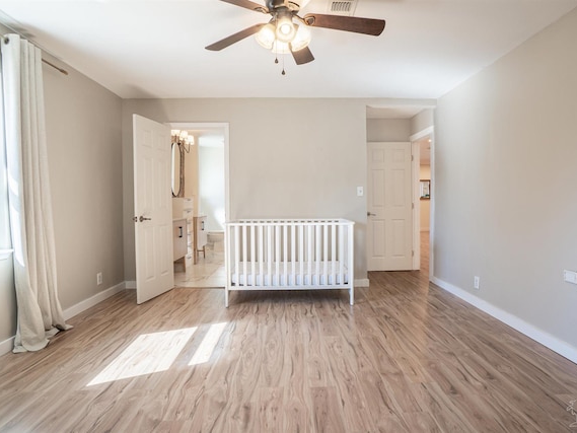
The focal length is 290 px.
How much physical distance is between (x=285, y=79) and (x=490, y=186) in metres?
2.32

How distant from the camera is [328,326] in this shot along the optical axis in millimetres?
2490

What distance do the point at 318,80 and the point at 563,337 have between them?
119 inches

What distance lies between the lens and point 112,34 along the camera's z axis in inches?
90.1

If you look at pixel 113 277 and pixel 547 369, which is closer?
pixel 547 369

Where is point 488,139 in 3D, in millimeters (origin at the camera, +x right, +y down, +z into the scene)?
(1931, -743, 2700)

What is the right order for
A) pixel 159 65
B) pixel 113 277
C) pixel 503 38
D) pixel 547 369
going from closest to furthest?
pixel 547 369 < pixel 503 38 < pixel 159 65 < pixel 113 277

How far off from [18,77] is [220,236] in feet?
16.1

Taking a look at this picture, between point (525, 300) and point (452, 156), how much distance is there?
1.73 metres

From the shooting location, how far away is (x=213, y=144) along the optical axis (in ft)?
23.5

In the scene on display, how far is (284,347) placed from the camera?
213 centimetres

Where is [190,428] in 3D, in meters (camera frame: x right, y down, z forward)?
(-0.46, 1.00, 1.37)

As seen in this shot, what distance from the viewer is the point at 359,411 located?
1.45 meters

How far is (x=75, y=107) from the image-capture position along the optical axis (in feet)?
9.51

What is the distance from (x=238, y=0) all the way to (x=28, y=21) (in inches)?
68.4

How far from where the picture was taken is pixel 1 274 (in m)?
2.11

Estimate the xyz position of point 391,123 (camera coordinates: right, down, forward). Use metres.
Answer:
(1.63, -1.46, 4.45)

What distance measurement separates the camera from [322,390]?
1.62 m

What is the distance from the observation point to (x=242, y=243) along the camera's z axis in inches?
143

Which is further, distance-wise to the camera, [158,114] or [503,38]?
[158,114]

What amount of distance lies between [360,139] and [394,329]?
2.30m

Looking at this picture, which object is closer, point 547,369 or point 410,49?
point 547,369

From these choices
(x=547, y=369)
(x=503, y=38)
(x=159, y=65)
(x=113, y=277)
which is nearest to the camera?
(x=547, y=369)
